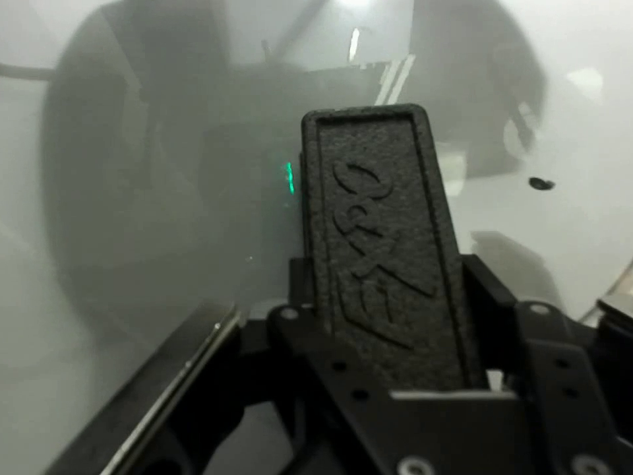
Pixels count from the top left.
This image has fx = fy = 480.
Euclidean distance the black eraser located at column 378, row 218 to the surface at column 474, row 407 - 3.3 in
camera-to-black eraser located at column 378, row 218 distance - 6.6 in
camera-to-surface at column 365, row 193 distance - 6.9 in
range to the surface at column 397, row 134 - 7.4 in
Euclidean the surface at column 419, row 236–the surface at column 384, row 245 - 0.5 in
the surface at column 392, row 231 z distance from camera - 6.5 in
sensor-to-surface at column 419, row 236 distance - 6.5 in
